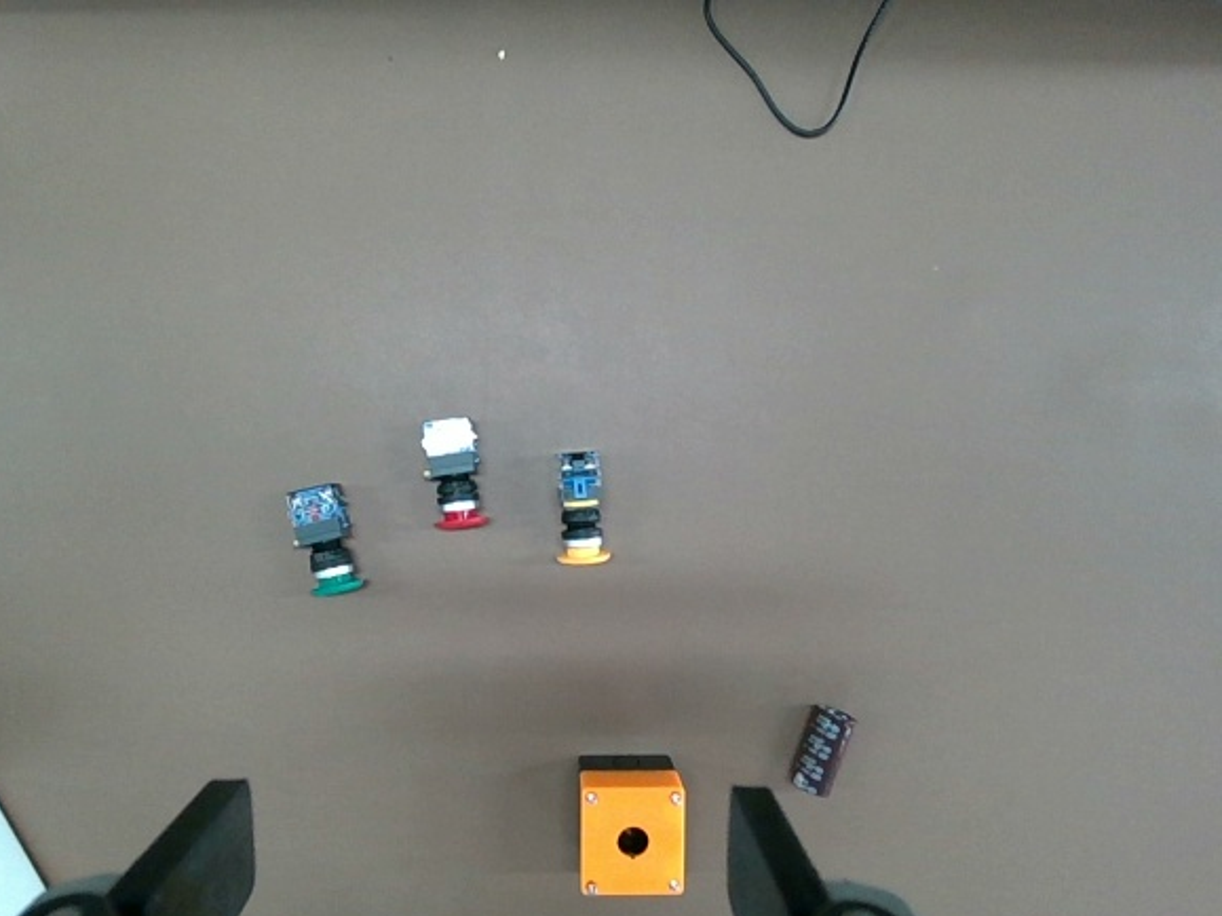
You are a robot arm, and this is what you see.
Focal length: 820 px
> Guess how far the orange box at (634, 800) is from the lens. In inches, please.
That's 22.3 inches.
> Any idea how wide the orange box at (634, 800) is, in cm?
About 7.2 centimeters, judging by the image.
